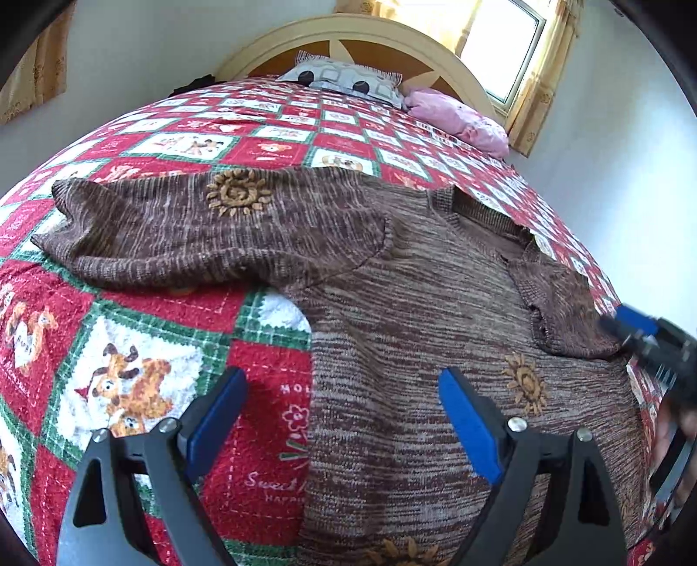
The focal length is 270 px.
From the viewpoint of this photo, the spot at pixel (418, 510) is 8.2 cm away.
From the viewpoint of this photo, the spot at pixel (460, 344) is 16.0 cm away.
From the viewpoint of this photo, the spot at pixel (288, 367) is 12.1 cm away.
From the viewpoint of this photo, the spot at pixel (256, 179) is 21.2 cm away.
From the viewpoint of this photo, the spot at pixel (537, 419) is 13.3 cm away.
